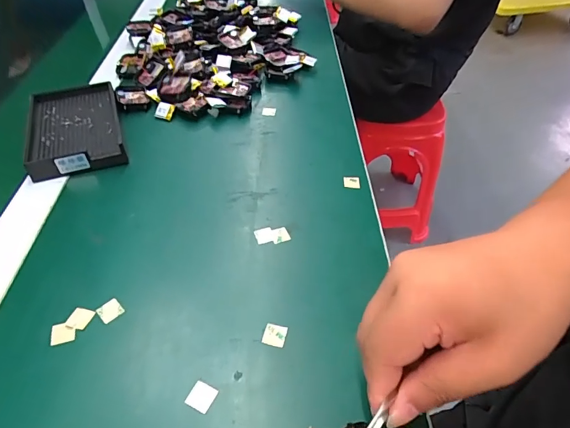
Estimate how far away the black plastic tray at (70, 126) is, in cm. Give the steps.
Endpoints: (24, 155), (122, 134)
True size ~ 10.9 cm
Size in pixels = sqrt((122 - 24)**2 + (155 - 134)**2) = 100 px
Focal length ~ 390 px
Distance from the camera = focal length * true size / size in pixels = 390 * 10.9 / 100 = 42.5 cm
